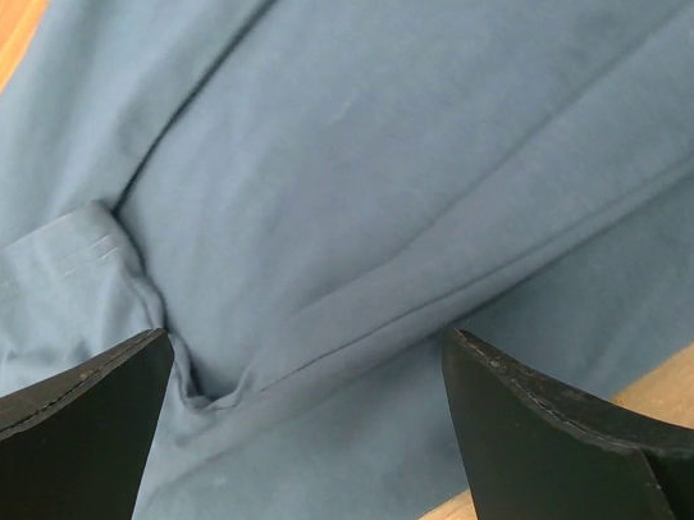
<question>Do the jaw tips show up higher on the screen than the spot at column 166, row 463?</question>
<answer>Yes.</answer>
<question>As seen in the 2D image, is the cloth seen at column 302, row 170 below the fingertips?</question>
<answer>No.</answer>
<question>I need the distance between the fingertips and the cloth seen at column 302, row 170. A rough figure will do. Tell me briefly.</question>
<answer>Around 7 cm to the cloth seen at column 302, row 170.</answer>
